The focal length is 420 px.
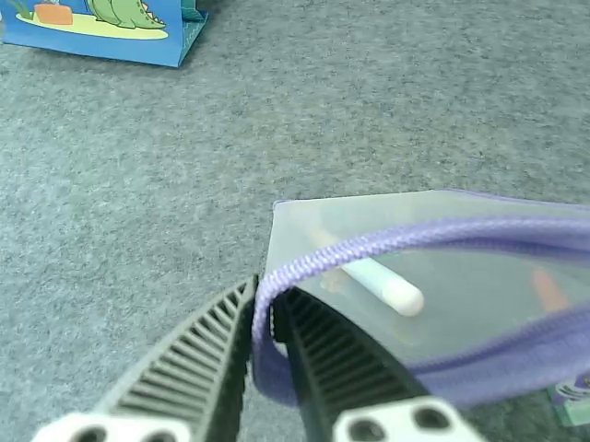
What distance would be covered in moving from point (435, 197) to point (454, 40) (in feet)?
0.55

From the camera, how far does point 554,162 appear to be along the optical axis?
1.023 feet

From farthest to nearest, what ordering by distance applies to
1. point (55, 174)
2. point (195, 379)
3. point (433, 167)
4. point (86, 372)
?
point (55, 174), point (433, 167), point (86, 372), point (195, 379)

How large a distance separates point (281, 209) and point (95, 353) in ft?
0.53

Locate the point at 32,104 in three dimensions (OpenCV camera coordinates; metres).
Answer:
(-0.252, -0.113, 0.404)

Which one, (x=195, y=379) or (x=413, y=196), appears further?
(x=413, y=196)

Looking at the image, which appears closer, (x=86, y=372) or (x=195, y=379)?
(x=195, y=379)

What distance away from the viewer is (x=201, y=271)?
30.3 cm

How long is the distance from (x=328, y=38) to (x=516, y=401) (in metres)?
0.34

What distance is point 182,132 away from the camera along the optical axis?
0.37 meters

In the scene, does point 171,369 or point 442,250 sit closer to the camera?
point 171,369

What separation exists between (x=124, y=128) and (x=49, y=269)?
137 millimetres

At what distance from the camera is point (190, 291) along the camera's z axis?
296 mm

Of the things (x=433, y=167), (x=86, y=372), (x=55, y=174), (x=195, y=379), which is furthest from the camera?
(x=55, y=174)

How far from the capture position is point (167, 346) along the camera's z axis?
0.330 ft

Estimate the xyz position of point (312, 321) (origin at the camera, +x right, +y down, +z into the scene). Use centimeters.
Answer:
(0.5, 2.7, 11.2)

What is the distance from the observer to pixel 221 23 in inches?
16.81

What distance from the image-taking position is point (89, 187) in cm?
34.8

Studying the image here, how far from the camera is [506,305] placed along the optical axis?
24.8cm

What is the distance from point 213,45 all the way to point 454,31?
0.750ft

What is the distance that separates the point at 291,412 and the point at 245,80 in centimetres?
28.3

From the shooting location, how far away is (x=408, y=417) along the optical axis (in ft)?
0.24

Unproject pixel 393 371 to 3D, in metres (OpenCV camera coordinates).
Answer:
(0.022, 0.033, 0.091)
